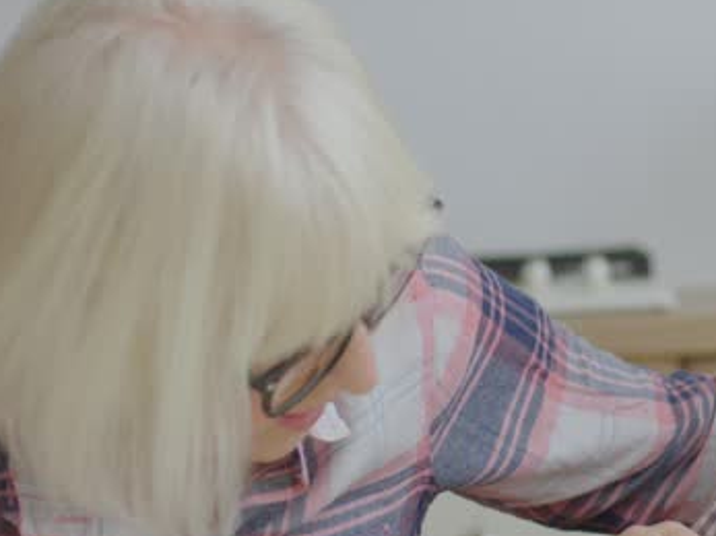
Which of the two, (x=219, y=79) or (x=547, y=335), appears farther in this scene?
(x=547, y=335)

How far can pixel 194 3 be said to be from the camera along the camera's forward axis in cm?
97

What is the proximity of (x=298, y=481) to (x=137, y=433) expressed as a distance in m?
0.30

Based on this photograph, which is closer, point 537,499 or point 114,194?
point 114,194

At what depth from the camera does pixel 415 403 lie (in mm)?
1283

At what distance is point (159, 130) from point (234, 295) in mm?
82

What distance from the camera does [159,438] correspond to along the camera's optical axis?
912 millimetres

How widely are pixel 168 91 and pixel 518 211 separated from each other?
1981 mm

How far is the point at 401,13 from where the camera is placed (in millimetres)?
2876

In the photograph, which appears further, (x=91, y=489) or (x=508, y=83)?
(x=508, y=83)

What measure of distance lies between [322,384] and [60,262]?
0.16m

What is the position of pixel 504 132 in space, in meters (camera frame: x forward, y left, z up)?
(2.87, -0.21, 0.20)

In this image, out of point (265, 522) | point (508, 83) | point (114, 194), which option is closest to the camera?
point (114, 194)

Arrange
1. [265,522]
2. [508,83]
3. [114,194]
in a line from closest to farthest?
[114,194]
[265,522]
[508,83]

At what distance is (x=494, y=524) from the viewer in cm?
235

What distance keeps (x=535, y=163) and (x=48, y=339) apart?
2008 millimetres

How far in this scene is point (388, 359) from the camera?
1.27 meters

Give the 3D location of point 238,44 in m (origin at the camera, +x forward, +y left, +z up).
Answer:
(0.95, 0.06, 0.11)

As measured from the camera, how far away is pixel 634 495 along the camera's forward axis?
54.3 inches

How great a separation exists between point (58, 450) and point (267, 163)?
0.17 metres

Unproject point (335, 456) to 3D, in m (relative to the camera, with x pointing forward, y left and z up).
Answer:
(1.22, 0.01, -0.12)

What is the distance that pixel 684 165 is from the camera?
2.84 metres

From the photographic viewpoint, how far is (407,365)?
1.28 m
